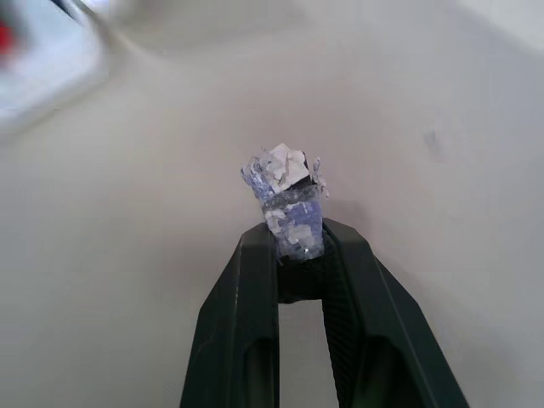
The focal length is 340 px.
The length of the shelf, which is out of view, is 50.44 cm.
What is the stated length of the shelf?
The stated length of the shelf is 50.44 cm.
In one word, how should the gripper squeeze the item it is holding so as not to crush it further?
Gently
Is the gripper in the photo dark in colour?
Yes, the gripper is dark in colour.
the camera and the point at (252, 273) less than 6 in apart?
yes
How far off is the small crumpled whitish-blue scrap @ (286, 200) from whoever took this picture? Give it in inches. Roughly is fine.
3 in
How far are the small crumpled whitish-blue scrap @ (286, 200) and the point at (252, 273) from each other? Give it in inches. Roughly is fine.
1 in
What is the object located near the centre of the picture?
It is a small, crumpled scrap with a whitish-blue, papery look.
